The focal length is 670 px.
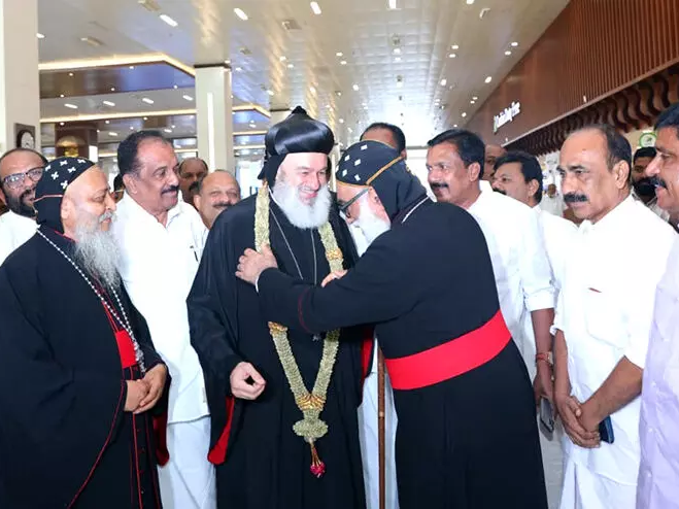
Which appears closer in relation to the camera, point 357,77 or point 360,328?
point 360,328

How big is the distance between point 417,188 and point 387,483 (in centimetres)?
177

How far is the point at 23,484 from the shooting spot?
2.09 metres

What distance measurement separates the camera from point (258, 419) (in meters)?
2.47

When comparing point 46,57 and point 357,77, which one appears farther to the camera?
point 357,77

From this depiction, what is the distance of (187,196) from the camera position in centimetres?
578

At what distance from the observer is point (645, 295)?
2.20m

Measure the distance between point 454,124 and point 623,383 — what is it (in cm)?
2679

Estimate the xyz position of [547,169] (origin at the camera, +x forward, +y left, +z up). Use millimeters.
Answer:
(12395, -3834, 1568)

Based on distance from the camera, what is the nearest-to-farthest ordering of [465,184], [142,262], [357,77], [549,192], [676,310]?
[676,310] < [142,262] < [465,184] < [549,192] < [357,77]

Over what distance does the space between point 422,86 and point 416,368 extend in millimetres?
17620

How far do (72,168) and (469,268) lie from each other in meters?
1.40

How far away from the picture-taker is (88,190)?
7.56 ft

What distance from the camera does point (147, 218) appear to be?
9.70 feet

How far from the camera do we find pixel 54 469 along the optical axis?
6.91 feet

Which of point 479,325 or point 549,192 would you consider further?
point 549,192

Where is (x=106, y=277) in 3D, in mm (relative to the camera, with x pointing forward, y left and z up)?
(2371, 836, -83)

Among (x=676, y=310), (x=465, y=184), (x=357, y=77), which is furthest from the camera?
(x=357, y=77)

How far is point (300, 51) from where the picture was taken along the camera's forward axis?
13.7 meters

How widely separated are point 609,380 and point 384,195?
96 centimetres

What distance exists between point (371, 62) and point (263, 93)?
466 centimetres

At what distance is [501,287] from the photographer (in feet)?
11.4

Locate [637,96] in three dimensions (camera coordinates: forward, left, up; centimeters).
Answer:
(874, -385, 205)
